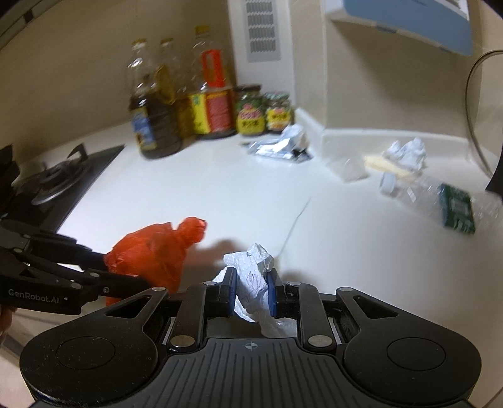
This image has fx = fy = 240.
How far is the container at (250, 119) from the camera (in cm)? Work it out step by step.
Actual size: about 6.3 cm
Opposite edges: (235, 111), (263, 109)
Size in the image = sqrt((263 - 235)^2 + (111 - 109)^2) = 28 px
Distance = focal length * actual size / size in the image = 240 * 6.3 / 28 = 54.0 cm
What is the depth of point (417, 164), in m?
0.340
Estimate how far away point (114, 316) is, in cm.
6.2
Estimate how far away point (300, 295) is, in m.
0.084
